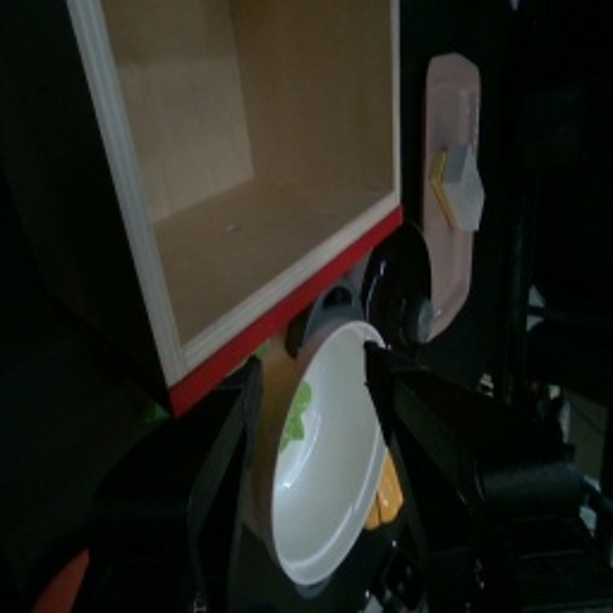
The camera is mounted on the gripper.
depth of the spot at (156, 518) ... 6.8 centimeters.
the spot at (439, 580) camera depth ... 9.9 centimeters.
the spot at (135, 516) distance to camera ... 6.8 centimeters.
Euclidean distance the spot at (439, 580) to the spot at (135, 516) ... 7.8 centimeters.
